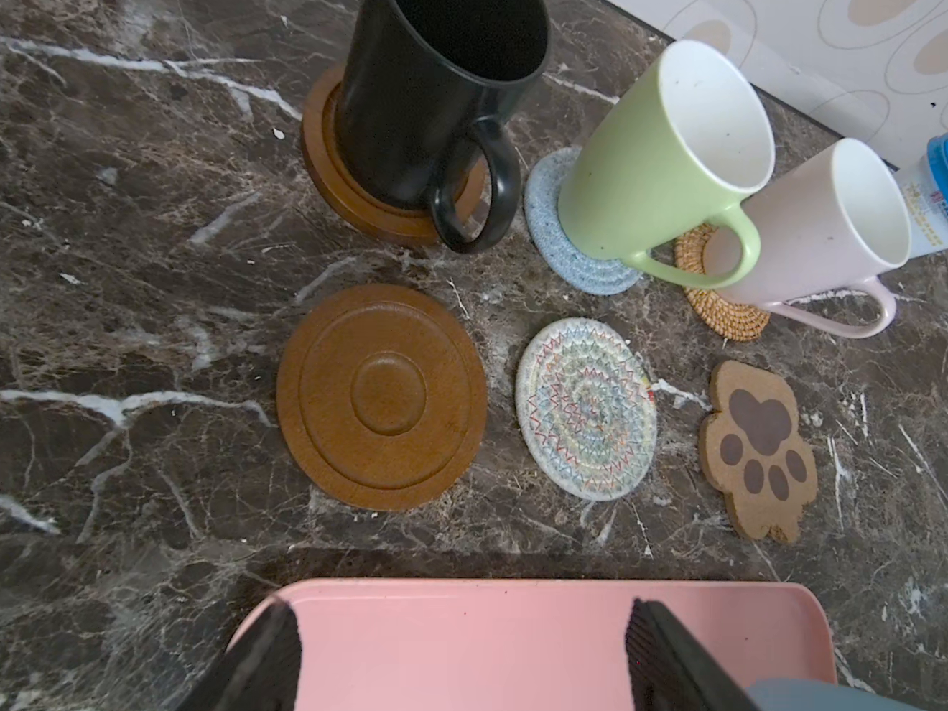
[request] How wide is the brown disc at pixel <380, 372> from the gripper's point of view?
(A) 0.22 metres
(B) 0.11 metres
[reply] (B)
[request] Work out how far the brown paw coaster at pixel <753, 450> is from the brown disc at pixel <380, 372>.
(A) 0.28 metres
(B) 0.45 metres
(C) 0.72 metres
(D) 1.16 metres
[reply] (A)
